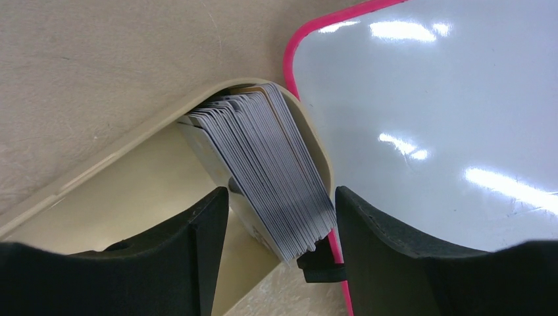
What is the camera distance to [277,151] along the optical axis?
0.414 feet

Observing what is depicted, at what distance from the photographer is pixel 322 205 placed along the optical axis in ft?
0.475

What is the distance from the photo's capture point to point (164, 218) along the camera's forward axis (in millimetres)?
162

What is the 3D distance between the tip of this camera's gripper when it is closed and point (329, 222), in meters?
0.030

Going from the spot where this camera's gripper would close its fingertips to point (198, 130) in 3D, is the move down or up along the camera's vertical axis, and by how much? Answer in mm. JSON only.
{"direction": "up", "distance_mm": 28}

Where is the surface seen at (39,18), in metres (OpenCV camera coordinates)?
(-0.107, -0.063, 0.124)

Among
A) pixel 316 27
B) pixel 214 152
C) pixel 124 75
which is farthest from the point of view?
pixel 316 27

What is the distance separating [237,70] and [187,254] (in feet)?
0.395

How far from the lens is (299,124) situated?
0.466 ft

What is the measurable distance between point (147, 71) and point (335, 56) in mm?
104

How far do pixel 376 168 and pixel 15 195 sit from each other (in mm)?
195

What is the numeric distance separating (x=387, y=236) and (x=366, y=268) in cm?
1.6

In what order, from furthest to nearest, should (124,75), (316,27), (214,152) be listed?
(316,27) → (124,75) → (214,152)

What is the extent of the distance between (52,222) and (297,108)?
0.133 meters

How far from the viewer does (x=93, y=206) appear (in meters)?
0.145

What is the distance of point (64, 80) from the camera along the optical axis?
132 millimetres

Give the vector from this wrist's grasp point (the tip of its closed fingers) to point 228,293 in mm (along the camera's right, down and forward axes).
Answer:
(-31, 59, 13)

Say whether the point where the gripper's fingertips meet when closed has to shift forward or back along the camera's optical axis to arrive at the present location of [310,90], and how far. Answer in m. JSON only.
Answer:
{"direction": "forward", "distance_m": 0.024}

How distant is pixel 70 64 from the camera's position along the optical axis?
0.433 ft

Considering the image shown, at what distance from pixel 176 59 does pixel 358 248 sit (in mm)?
132

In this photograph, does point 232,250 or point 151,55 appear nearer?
point 151,55

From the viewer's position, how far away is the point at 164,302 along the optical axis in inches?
2.69

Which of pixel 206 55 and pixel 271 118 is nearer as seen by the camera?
pixel 271 118

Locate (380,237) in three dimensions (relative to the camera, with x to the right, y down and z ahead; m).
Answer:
(0.027, 0.021, 0.081)

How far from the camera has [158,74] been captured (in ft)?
0.495

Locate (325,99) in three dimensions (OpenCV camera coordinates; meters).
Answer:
(0.025, -0.039, 0.175)

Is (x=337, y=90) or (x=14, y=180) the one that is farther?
(x=337, y=90)
